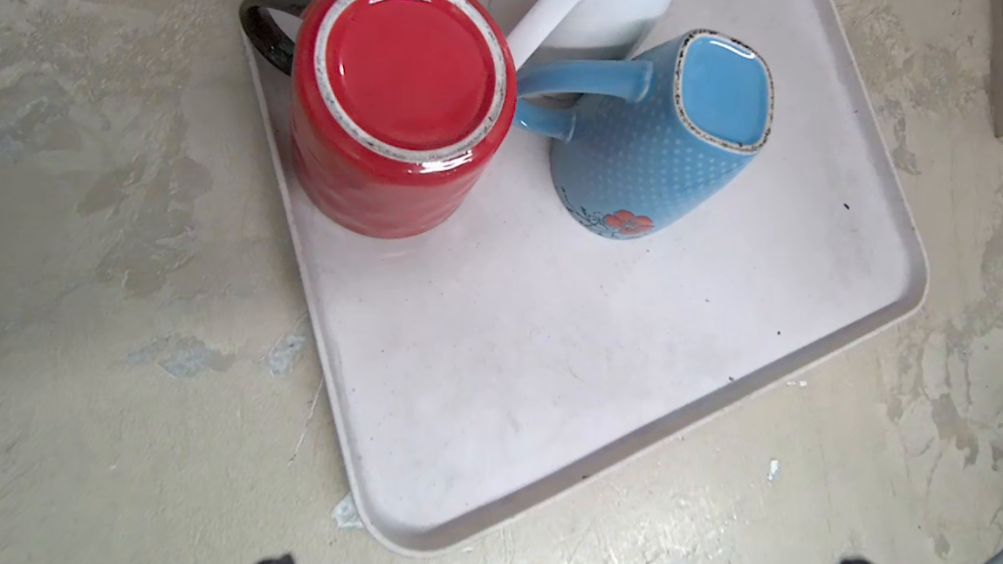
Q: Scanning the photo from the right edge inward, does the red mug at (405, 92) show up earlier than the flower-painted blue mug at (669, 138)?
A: No.
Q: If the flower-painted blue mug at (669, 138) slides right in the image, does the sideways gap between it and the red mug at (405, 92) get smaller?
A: No.
